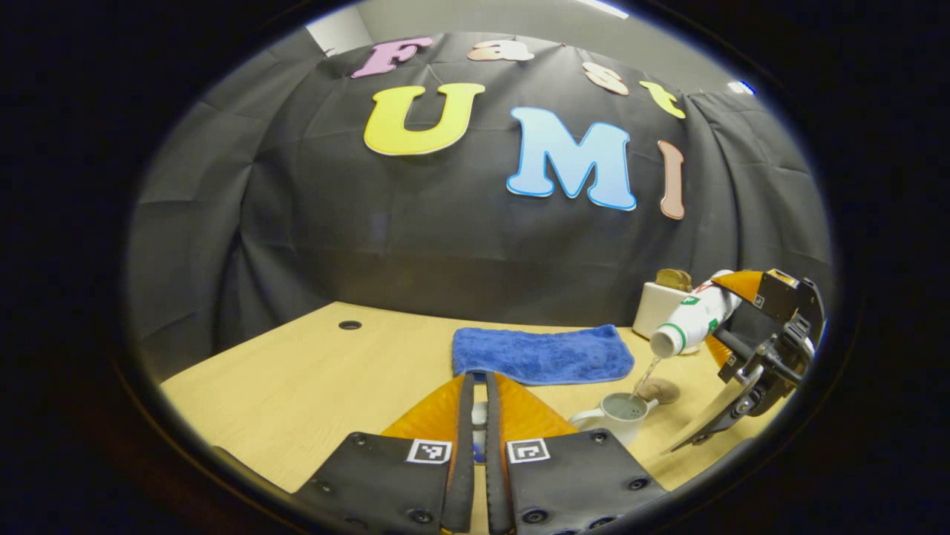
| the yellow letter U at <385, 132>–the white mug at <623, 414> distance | 85.2 centimetres. |
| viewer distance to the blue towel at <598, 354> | 42.1 centimetres. |
